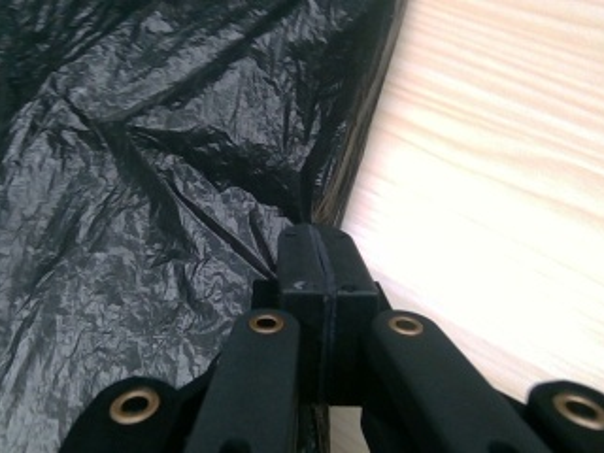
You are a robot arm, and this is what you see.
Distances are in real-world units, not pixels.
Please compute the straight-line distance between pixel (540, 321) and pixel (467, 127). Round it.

~7 cm

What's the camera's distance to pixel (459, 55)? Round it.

~17 cm

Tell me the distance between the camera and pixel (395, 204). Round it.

~14 cm

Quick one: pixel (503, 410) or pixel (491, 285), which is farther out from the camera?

pixel (491, 285)

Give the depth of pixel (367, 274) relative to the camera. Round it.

~8 cm

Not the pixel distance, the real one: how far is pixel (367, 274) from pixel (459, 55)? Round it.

~13 cm

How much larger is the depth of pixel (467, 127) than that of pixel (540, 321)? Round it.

~3 cm

